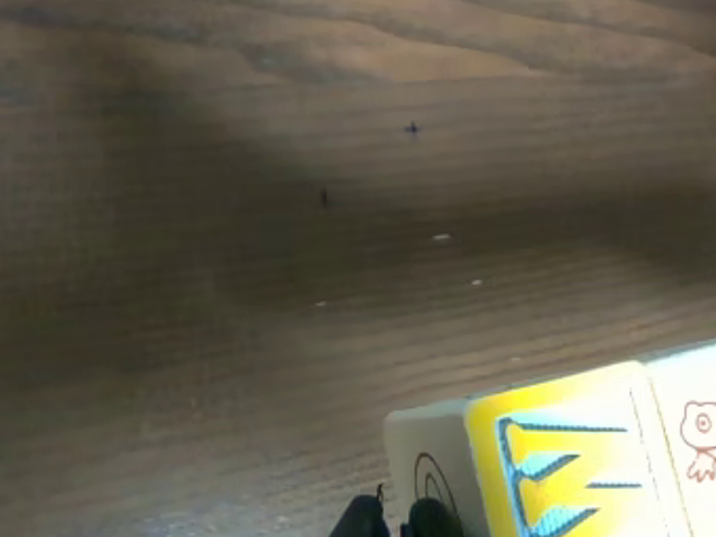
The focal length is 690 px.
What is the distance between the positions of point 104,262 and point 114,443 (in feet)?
0.150

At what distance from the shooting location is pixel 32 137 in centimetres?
18.0

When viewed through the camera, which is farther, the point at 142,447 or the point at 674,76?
the point at 674,76

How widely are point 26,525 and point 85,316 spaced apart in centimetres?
5.0

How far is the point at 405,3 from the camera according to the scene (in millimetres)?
228

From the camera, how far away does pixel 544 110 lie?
23.7 centimetres

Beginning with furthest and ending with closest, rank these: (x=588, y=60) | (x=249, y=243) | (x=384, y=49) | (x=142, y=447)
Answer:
(x=588, y=60), (x=384, y=49), (x=249, y=243), (x=142, y=447)

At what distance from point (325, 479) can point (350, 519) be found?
0.103 meters

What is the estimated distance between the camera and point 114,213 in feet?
0.599

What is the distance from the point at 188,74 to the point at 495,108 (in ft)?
0.327

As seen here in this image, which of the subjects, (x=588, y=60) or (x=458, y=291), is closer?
(x=458, y=291)

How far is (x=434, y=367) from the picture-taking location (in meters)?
0.202

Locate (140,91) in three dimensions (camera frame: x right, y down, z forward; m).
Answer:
(-0.059, -0.048, 0.192)

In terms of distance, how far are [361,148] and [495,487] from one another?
0.473 feet

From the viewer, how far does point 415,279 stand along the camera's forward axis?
20.6cm

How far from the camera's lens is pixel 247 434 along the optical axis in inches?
7.11

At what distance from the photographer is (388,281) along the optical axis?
0.203m

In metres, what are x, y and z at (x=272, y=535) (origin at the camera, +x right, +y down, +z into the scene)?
(-0.022, 0.070, 0.177)

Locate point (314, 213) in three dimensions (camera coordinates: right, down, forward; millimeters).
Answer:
(-12, -16, 201)

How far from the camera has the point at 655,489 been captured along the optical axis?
88 millimetres

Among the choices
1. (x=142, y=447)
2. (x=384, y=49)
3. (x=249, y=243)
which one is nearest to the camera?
(x=142, y=447)

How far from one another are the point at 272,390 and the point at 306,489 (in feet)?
0.092

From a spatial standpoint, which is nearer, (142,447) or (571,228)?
(142,447)
